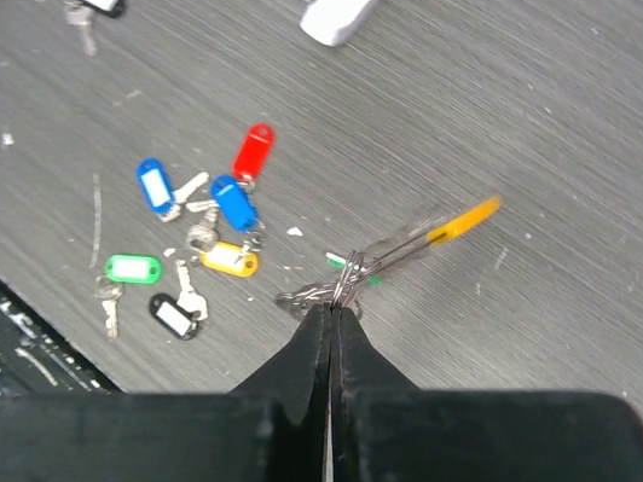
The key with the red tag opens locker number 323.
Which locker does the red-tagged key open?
Locker number 323

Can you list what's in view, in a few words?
Keys, coloured tags, gripper, grey surface, white object

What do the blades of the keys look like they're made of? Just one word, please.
Metal

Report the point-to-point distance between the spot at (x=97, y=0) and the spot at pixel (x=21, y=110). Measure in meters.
approximately 0.12 meters

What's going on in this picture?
A dark gripper is over a grey, wood-grained surface where keys with colourful tags are scattered, and a yellow-orange tag near its tips is blurred.

